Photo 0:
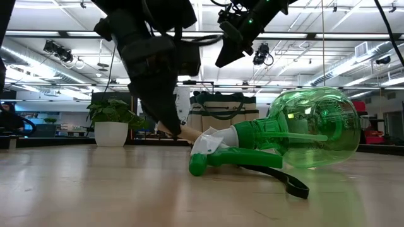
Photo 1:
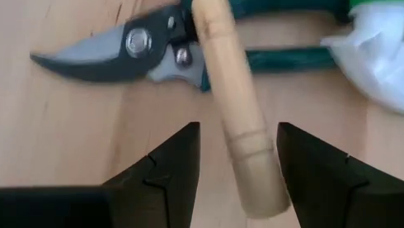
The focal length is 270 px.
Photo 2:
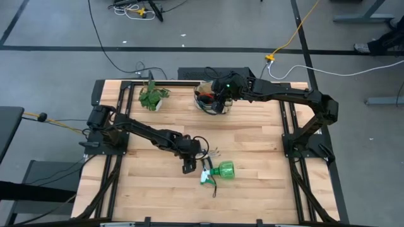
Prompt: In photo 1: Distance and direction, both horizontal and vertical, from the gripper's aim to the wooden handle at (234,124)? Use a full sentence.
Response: To line the gripper up with the wooden handle at (234,124), it should move 0.4cm to the left and 1.1cm up.

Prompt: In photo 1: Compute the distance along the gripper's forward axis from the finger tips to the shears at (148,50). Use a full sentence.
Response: The approach-axis offset between the TCP and the shears at (148,50) is 3.0cm.

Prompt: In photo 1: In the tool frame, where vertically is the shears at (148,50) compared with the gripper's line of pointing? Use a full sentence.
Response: In the gripper frame, the shears at (148,50)'s up/down displacement from the approach line is 2.9cm up.

